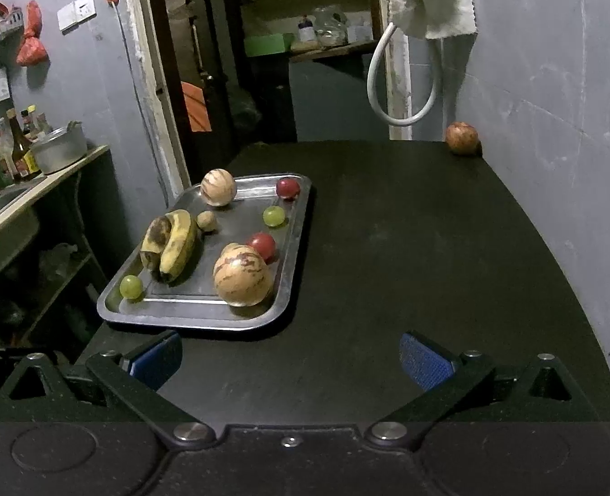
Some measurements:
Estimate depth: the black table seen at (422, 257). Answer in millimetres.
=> 343 mm
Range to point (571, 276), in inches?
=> 11 in
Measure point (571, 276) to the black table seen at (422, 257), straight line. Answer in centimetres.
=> 18 cm
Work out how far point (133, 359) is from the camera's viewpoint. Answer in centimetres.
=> 9 cm
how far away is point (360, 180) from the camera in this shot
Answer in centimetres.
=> 51 cm
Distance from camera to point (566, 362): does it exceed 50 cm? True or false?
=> false
